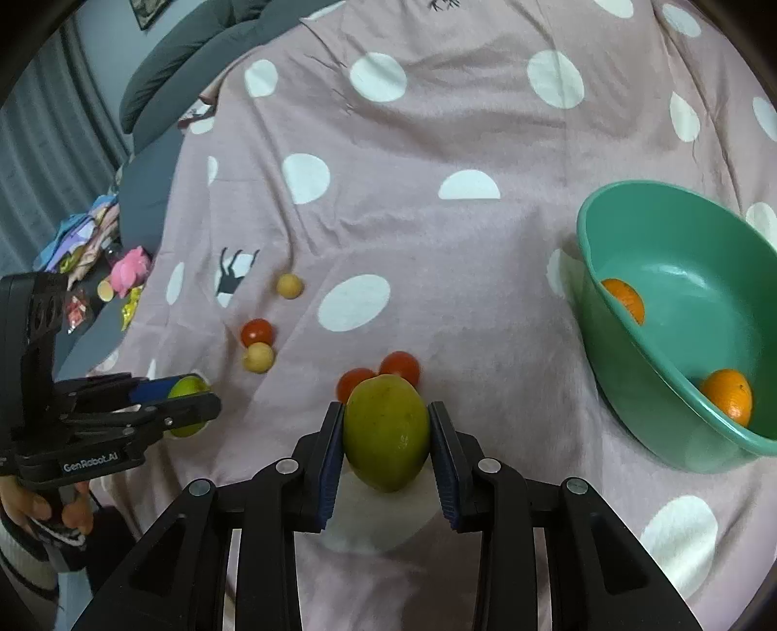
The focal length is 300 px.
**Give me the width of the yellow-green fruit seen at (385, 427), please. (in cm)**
3.1

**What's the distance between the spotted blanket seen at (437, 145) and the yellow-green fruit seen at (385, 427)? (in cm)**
31.5

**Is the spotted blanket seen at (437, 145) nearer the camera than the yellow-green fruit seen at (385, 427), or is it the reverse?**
yellow-green fruit

